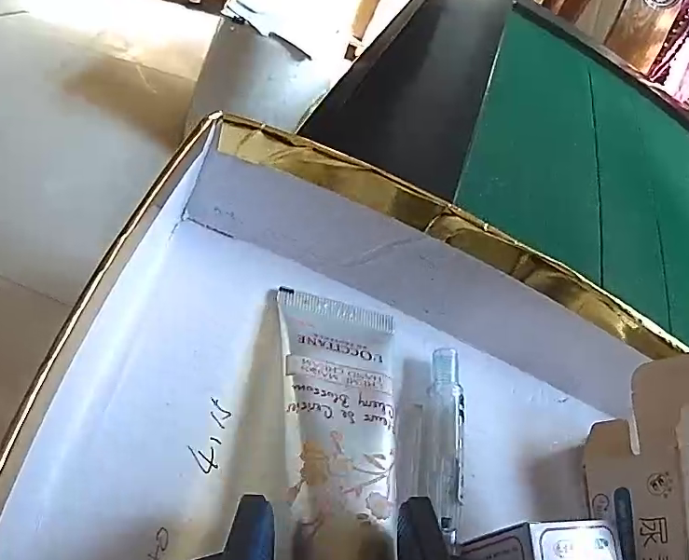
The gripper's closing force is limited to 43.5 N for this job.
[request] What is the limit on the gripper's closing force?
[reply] 43.5 N
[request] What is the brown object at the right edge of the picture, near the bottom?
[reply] It is a piece of cardboard packaging with dark printing on it.
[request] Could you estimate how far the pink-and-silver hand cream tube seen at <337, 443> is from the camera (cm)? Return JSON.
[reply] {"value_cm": 13.2}
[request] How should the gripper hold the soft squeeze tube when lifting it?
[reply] Grip it gently across its sides so the contents aren't squeezed out.
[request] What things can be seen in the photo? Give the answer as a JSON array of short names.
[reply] ["hand cream tube", "clear plastic tube", "open white box with gold rim", "cardboard packaging", "small printed box", "gripper fingers", "green and black surface", "tiled floor"]
